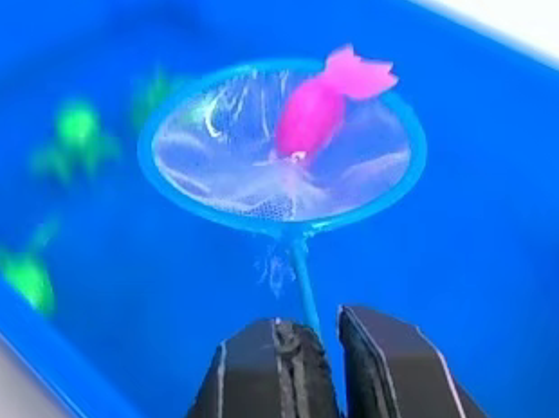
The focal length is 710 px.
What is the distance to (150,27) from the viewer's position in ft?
1.134

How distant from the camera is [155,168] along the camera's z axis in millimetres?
185

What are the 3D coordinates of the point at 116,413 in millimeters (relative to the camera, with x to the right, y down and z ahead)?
(-38, 48, 160)

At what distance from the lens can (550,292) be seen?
243 millimetres

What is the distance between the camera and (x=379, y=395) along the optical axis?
68mm

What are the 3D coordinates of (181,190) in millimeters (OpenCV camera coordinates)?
(-25, -5, 182)

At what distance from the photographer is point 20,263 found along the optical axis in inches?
9.94

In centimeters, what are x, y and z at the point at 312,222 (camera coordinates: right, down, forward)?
(0.8, 0.4, 17.2)

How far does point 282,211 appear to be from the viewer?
17.7cm

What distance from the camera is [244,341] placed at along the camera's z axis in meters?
0.079

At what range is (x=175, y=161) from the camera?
0.188m

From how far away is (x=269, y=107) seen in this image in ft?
0.683
